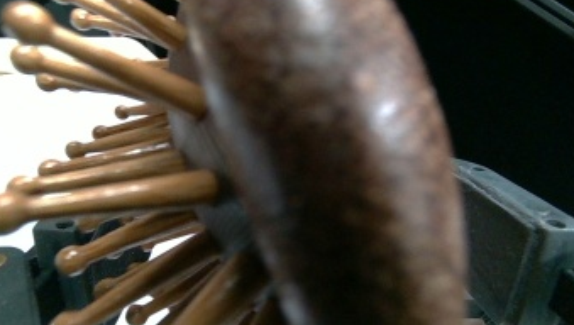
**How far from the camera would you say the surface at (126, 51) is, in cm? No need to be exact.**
around 56 cm

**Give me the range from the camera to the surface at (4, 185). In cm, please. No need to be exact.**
around 29 cm

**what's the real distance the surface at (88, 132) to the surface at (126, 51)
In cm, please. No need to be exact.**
around 23 cm

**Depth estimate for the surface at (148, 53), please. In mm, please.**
around 603 mm

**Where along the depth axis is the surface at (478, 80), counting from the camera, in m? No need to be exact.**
around 0.85 m

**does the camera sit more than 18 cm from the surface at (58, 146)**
yes

